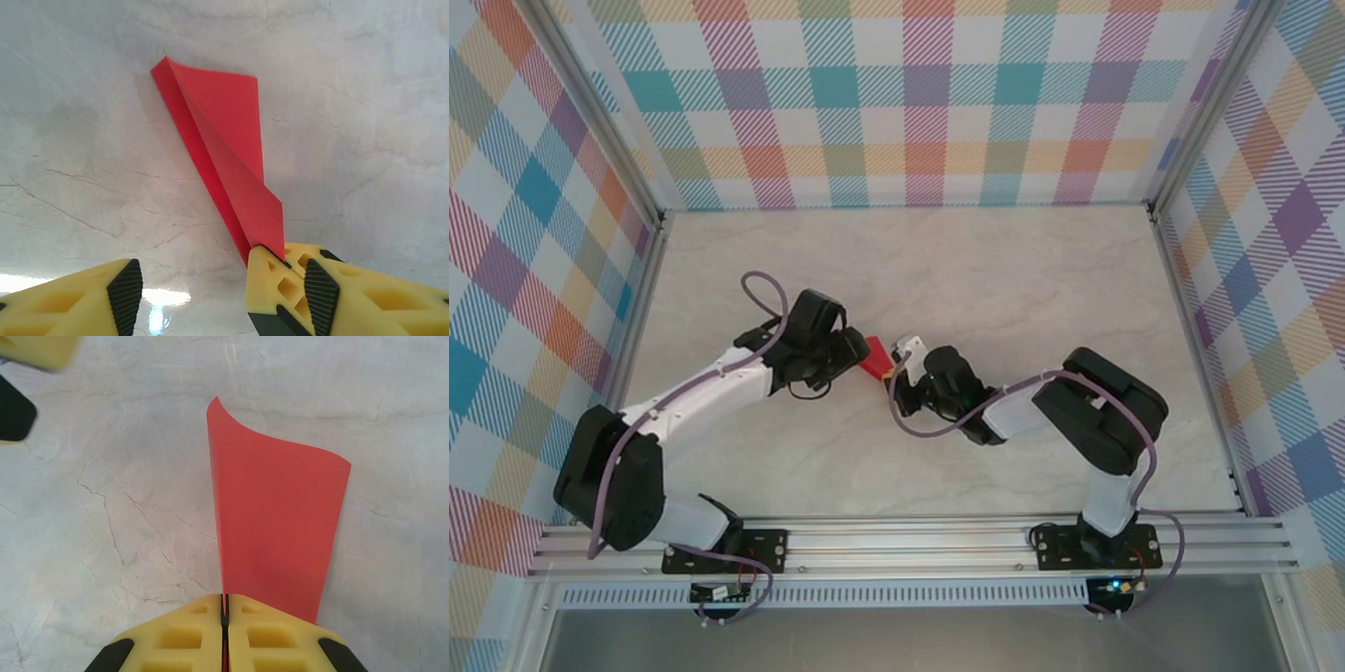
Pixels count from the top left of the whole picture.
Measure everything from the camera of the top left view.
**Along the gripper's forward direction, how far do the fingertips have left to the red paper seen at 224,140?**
0.111 meters in the pointing direction.

